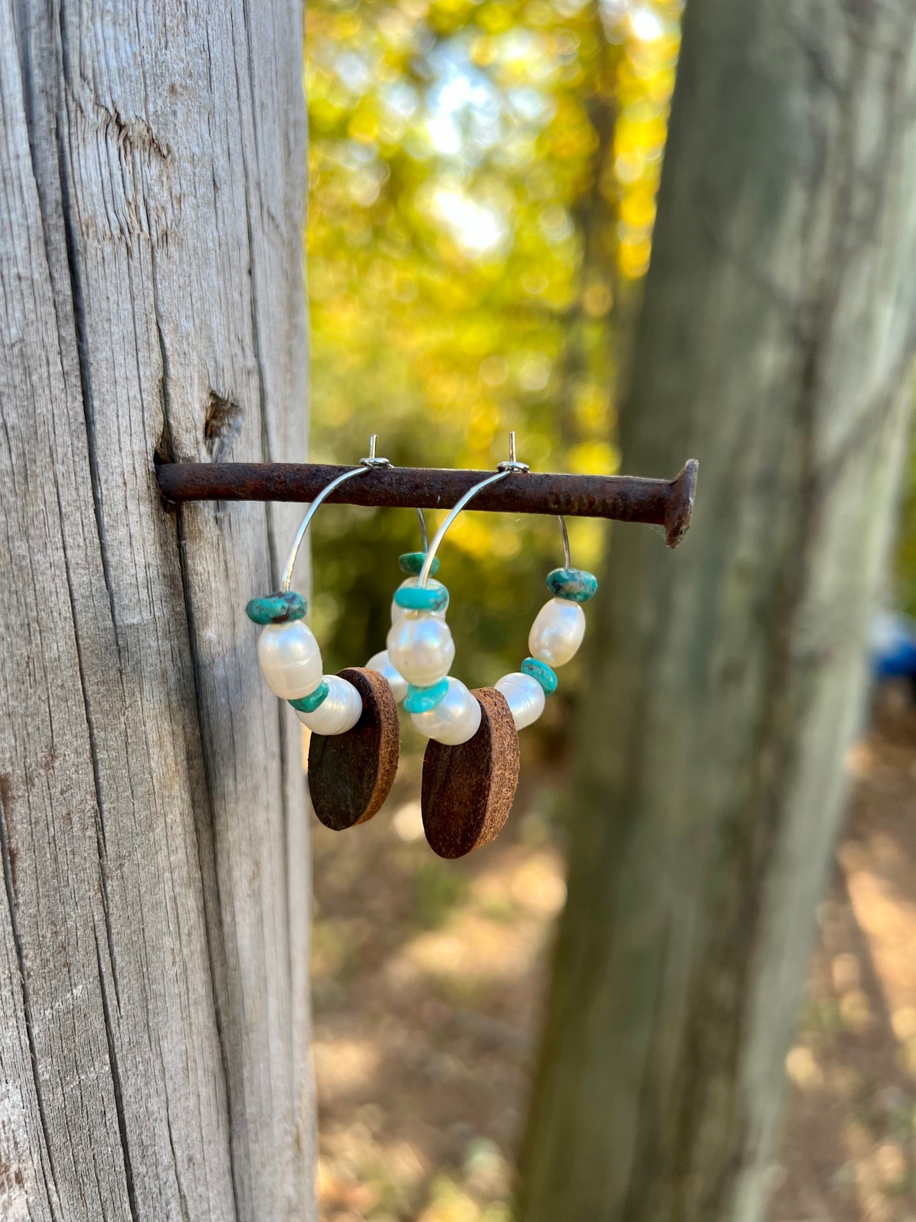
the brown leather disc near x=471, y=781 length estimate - 0.8 in
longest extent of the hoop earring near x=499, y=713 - 2.0 in
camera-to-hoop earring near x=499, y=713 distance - 5.6 in
